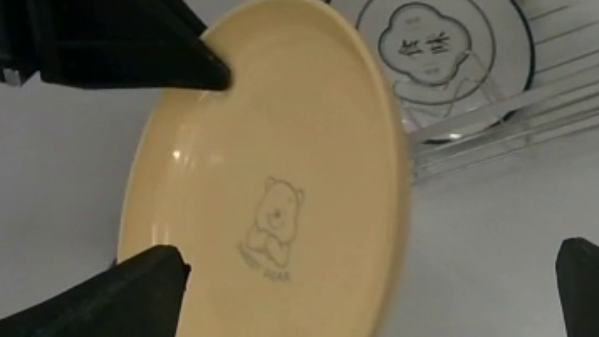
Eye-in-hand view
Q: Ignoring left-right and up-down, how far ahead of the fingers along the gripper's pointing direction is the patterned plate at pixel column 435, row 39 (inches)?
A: approximately 13.7 inches
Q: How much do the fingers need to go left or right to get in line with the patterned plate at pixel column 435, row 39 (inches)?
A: right: 1.6 inches
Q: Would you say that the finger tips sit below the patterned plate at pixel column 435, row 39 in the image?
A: yes
